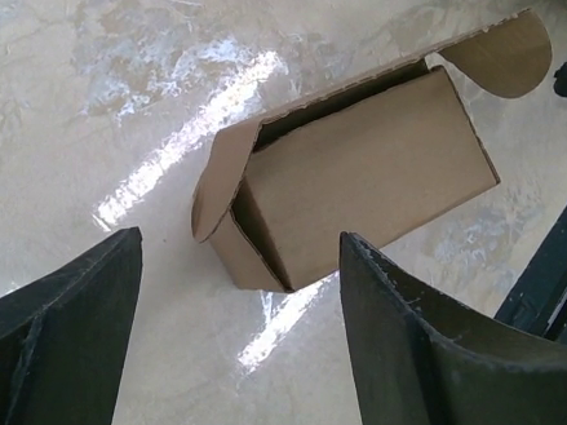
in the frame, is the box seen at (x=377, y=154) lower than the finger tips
No.

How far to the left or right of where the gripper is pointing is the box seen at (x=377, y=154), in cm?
Right 5.4 cm.

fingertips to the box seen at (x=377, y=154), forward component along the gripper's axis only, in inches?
About 2.3 in.

